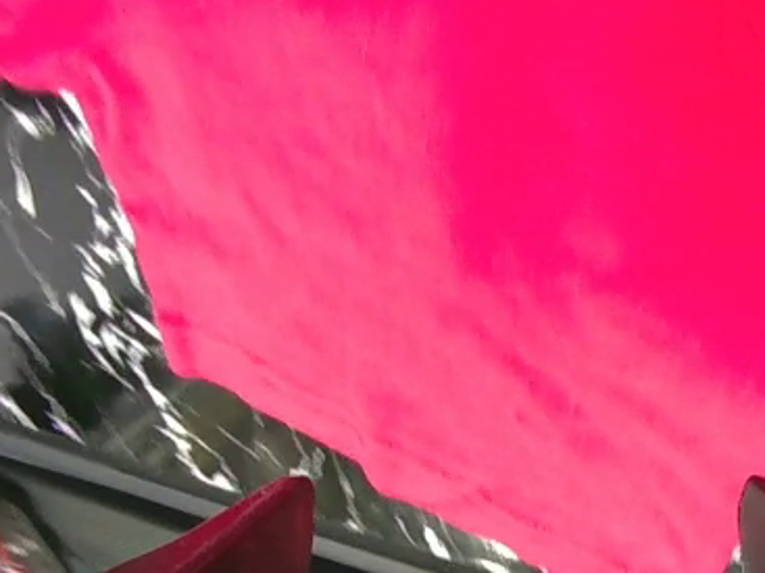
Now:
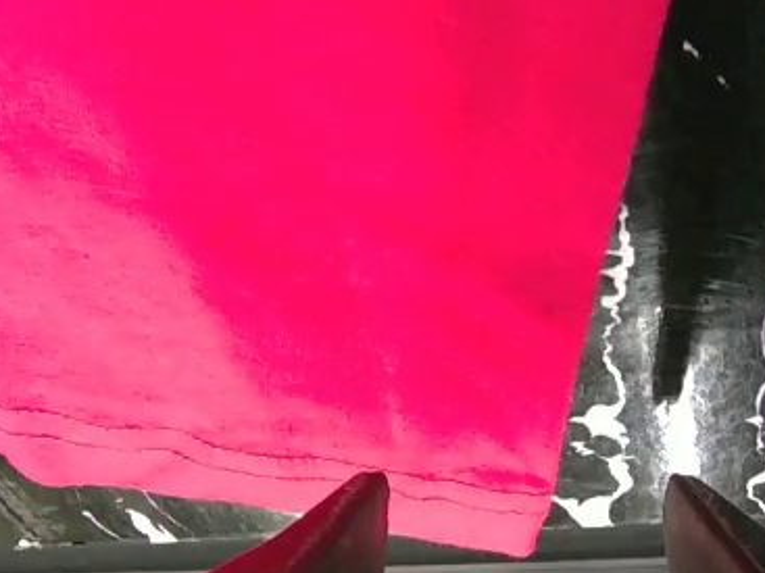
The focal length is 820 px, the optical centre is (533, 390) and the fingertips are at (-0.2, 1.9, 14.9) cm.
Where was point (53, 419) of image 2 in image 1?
[400, 455]
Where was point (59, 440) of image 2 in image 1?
[398, 468]
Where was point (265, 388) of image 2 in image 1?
[535, 478]
